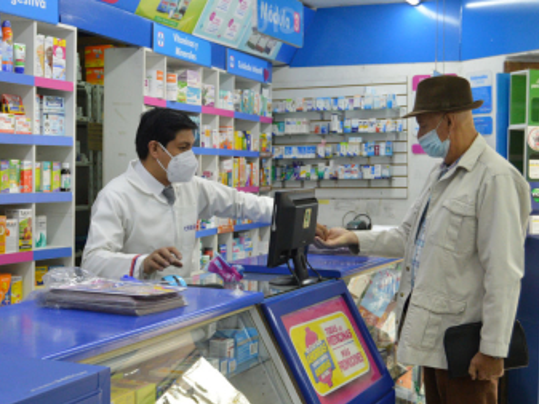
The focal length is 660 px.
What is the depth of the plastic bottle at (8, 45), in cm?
458.2
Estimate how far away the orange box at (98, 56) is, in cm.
635.9
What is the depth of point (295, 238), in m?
2.65
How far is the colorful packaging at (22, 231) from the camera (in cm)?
487.1
